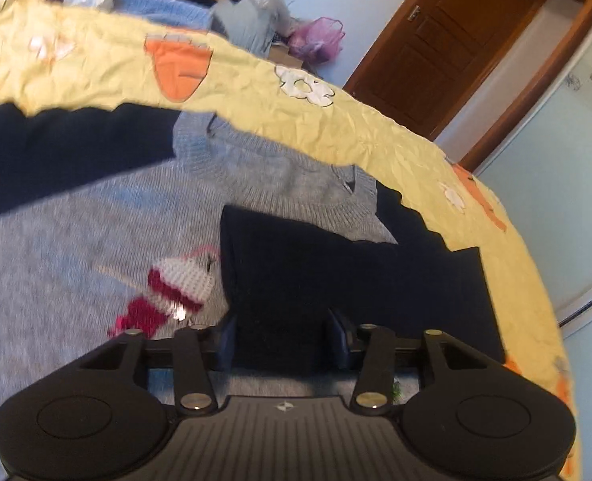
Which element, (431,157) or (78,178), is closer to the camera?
(78,178)

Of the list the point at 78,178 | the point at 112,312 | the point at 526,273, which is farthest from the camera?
the point at 526,273

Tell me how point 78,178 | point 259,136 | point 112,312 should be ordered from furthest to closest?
point 259,136
point 78,178
point 112,312

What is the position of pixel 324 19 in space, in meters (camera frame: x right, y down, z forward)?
(0.173, -1.260, 1.374)

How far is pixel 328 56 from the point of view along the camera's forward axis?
1566 millimetres

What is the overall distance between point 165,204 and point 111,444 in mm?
151

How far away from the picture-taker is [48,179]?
0.435ft

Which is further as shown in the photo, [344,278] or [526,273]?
[526,273]

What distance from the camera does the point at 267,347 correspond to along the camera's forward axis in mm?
143

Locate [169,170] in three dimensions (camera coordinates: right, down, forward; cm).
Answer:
(-8.5, -4.8, 18.7)

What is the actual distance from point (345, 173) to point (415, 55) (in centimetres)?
205.1

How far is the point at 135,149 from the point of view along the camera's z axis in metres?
0.180

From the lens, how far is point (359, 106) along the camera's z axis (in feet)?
1.420

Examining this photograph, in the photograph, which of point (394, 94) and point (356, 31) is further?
point (394, 94)

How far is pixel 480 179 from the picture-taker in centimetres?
112.6

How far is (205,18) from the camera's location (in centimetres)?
44.9

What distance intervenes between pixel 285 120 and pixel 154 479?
31.1 cm

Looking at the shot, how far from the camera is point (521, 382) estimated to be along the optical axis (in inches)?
2.13

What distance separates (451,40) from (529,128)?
3.877 ft

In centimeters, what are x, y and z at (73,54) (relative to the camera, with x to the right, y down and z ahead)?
(-22.3, -19.1, 19.6)

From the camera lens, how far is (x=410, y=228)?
11.32 inches

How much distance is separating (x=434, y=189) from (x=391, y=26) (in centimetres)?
185.5

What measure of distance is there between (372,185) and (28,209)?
0.966 feet
